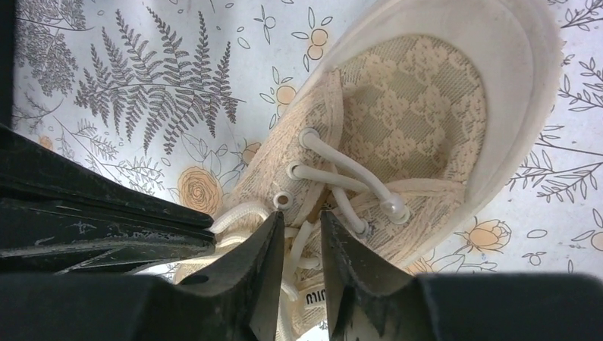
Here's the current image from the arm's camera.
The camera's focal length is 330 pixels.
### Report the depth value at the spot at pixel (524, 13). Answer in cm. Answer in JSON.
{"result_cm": 10.4}

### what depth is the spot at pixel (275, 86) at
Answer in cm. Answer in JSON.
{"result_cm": 19.7}

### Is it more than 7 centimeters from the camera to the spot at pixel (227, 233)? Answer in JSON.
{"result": true}

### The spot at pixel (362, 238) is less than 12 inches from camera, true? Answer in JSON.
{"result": true}

